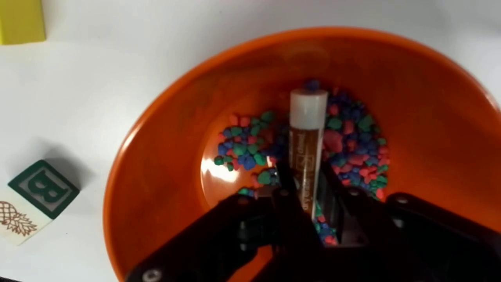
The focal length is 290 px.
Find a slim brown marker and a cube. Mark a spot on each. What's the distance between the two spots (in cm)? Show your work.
Slim brown marker: pixel (304, 146), depth ≈ 14.6 cm
Cube: pixel (39, 194), depth ≈ 16.1 cm
Gap in the image plane ≈ 14.8 cm
Depth gap = 16.1 - 14.6 = 1.5 cm
Distance = √(gap in the image plane² + depth gap²) = √(14.8² + 1.5²) = 14.9 cm
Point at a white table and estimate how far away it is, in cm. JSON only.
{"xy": [101, 78], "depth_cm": 15.7}
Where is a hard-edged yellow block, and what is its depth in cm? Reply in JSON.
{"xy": [21, 19], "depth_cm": 13.1}
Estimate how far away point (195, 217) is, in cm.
18.3
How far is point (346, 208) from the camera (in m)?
0.110
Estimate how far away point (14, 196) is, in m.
0.151
